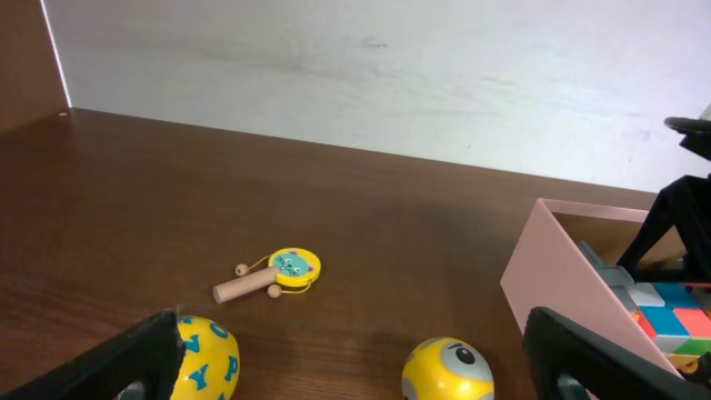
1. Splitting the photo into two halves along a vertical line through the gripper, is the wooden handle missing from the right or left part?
Right.
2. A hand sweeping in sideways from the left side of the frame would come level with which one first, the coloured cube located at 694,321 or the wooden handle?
The wooden handle.
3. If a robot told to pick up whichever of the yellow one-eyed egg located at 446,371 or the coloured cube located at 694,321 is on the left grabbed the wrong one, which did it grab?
The coloured cube.
